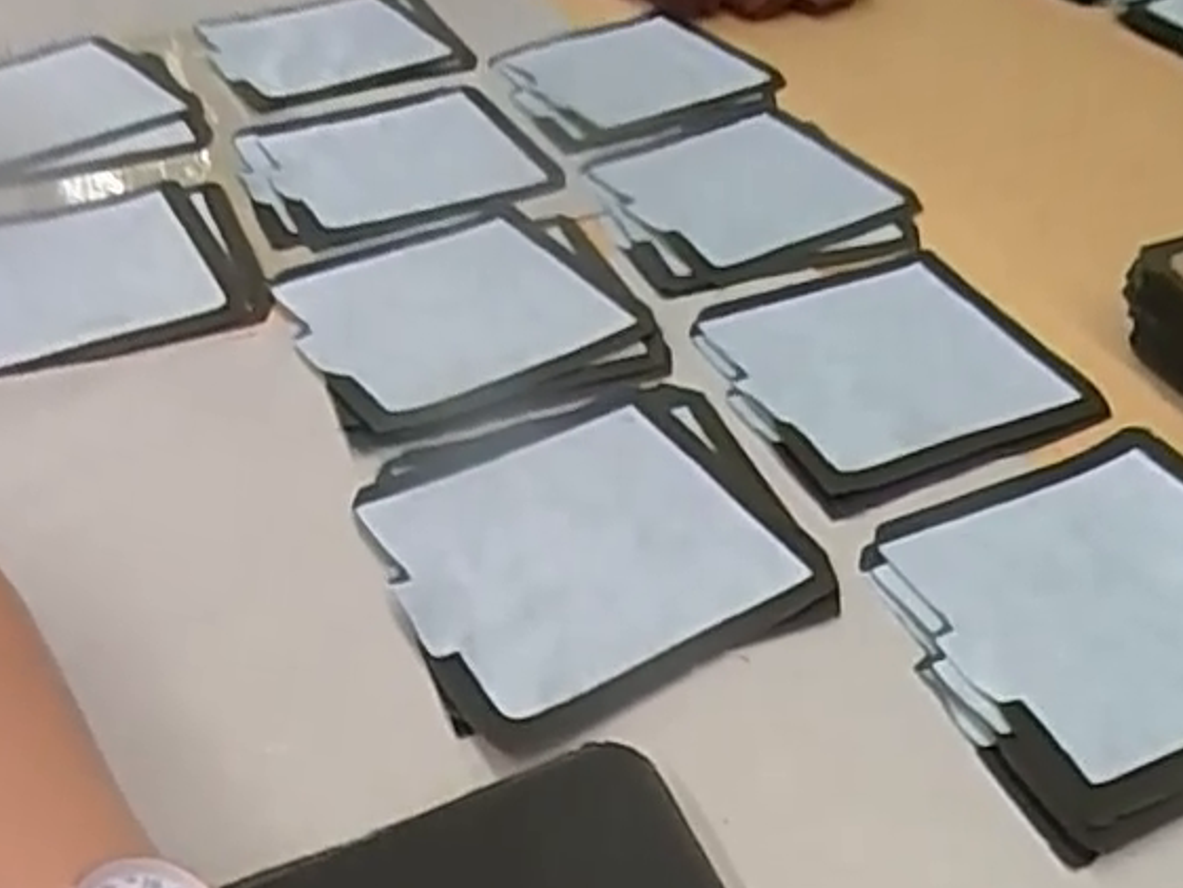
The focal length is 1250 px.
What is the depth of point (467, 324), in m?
0.522
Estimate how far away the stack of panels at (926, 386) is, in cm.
50.7
